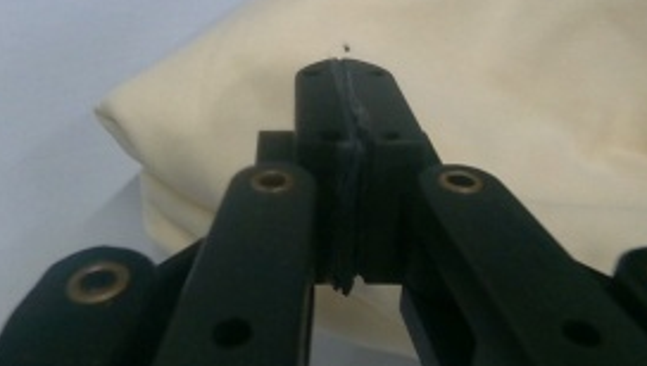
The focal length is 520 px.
How far does the camera sit from the folded cream sweatshirt located at (560, 72) in mm? Digits only.
145
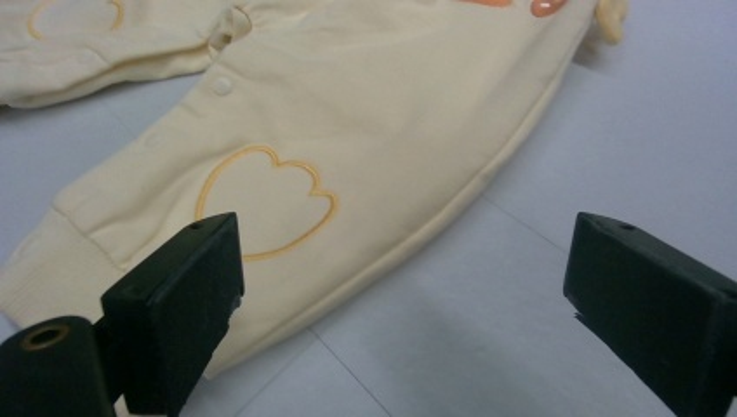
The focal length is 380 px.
How far does the camera sit from pixel (393, 164) in mm? Digits only.
174
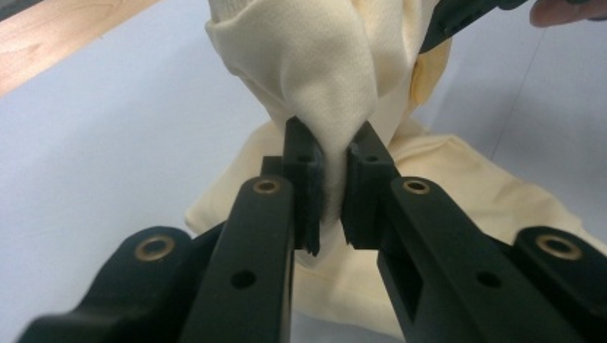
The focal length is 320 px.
How far does the camera sit from the cream cloth located at (314, 70) in mm? Digits only.
91
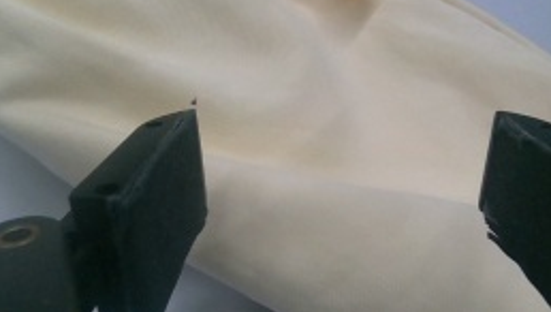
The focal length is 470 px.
How far does the camera sit from pixel (511, 144) in mm? Digits only.
96
